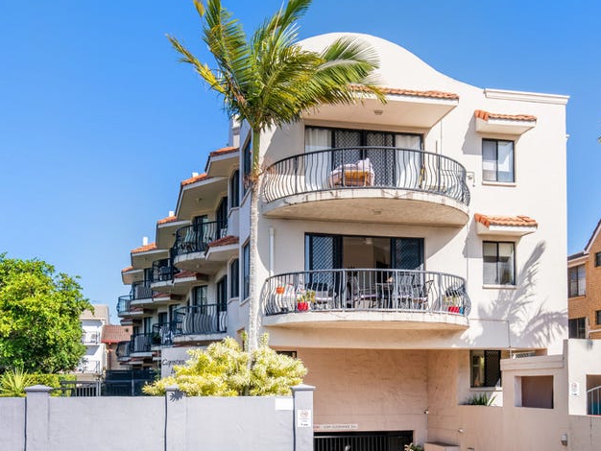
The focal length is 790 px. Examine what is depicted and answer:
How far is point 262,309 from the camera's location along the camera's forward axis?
67.9 feet

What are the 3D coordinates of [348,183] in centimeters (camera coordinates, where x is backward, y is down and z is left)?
(-2063, -108, -126)

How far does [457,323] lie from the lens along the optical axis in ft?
68.3

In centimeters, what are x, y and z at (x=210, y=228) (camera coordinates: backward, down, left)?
(-3155, 13, 356)

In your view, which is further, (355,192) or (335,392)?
(335,392)

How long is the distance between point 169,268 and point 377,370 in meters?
17.8

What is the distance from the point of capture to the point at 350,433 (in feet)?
77.7

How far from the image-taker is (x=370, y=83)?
20.0m

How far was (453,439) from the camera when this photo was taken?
22.6 metres

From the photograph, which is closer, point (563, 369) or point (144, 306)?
point (563, 369)

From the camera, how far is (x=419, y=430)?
24252 mm

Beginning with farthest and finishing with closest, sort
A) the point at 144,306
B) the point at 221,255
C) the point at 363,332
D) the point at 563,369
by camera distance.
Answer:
the point at 144,306 → the point at 221,255 → the point at 363,332 → the point at 563,369

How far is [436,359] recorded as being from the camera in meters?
24.1

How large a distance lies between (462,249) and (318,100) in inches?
253

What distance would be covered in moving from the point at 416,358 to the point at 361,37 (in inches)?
386

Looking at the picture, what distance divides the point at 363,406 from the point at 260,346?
5497mm

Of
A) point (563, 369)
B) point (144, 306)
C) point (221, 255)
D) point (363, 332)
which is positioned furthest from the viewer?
point (144, 306)

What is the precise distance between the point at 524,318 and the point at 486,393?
8.13 ft

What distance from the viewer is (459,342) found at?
21933 mm

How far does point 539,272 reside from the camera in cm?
2311

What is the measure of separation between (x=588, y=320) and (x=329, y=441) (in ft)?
51.6

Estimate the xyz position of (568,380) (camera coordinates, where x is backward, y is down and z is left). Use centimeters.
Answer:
(-1721, 339, -586)

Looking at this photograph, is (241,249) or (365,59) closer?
(365,59)
